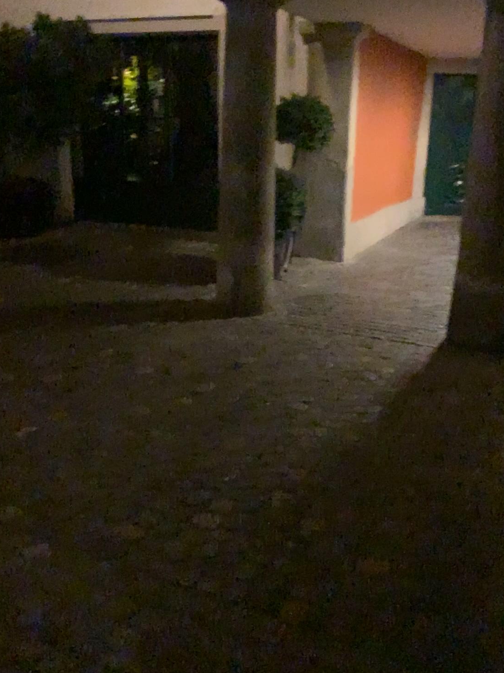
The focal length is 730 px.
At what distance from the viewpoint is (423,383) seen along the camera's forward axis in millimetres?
3979

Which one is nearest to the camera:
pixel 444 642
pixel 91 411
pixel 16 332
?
pixel 444 642

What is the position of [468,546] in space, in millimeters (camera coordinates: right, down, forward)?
(747, 722, 2523)

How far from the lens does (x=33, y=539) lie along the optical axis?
2494 millimetres

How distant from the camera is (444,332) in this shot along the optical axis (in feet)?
15.7

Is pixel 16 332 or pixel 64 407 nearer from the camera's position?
pixel 64 407

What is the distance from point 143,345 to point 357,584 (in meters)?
2.43

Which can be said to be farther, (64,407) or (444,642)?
(64,407)

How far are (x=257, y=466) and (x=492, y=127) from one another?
2541 mm

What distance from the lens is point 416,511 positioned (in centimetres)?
273

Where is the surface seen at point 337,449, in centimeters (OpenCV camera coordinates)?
(37, 49, 320)

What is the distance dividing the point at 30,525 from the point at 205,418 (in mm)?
1073

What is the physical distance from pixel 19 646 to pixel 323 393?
2116 millimetres

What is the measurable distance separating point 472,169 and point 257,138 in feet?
4.74

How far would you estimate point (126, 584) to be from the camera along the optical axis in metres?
2.28

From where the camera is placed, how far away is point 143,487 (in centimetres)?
284

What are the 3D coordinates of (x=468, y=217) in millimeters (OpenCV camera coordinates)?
(1345, -736, 4461)

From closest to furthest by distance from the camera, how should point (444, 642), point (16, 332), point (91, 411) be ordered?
point (444, 642) < point (91, 411) < point (16, 332)

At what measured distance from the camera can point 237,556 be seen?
243cm

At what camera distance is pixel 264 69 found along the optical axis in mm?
4860

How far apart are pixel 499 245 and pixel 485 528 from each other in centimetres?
223

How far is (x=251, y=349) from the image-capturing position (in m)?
4.41

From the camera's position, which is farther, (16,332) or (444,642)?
(16,332)
